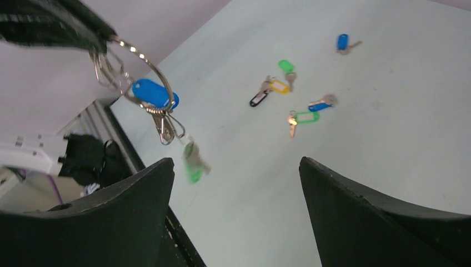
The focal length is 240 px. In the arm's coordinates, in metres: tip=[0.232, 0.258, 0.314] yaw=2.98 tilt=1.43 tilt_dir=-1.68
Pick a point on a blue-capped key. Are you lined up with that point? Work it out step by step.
Blue-capped key: pixel (329, 101)
Where the gripper would land if lowered vertically: (296, 233)
Error right in the picture ≈ 0.096 m
Error up in the picture ≈ 0.240 m
Picture right, in the arm's axes = (cos(yaw), sin(yaw)) = (cos(2.98), sin(2.98)) = (-0.987, 0.161)
Picture up, in the arm's axes = (-sin(yaw), cos(yaw)) = (-0.161, -0.987)
Move = error right · picture right + error up · picture up = 0.096 · (-0.987, 0.161) + 0.240 · (-0.161, -0.987) = (-0.133, -0.221) m
Target = tip + move = (0.232, 0.258) + (-0.133, -0.221) = (0.099, 0.037) m
Length of the move = √((-0.133)² + (-0.221)²) = 0.258 m
Lined up (within 0.02 m)? 0.258 ≥ 0.02, so no
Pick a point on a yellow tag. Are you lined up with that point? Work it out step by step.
Yellow tag: pixel (279, 86)
Where the gripper would land if lowered vertically: (296, 233)
Error right in the picture ≈ 0.000 m
Error up in the picture ≈ 0.304 m
Picture right, in the arm's axes = (cos(yaw), sin(yaw)) = (cos(2.98), sin(2.98)) = (-0.987, 0.161)
Picture up, in the arm's axes = (-sin(yaw), cos(yaw)) = (-0.161, -0.987)
Move = error right · picture right + error up · picture up = 0.000 · (-0.987, 0.161) + 0.304 · (-0.161, -0.987) = (-0.049, -0.300) m
Target = tip + move = (0.232, 0.258) + (-0.049, -0.300) = (0.183, -0.042) m
Length of the move = √((-0.049)² + (-0.300)²) = 0.304 m
Lined up (within 0.02 m)? 0.304 ≥ 0.02, so no
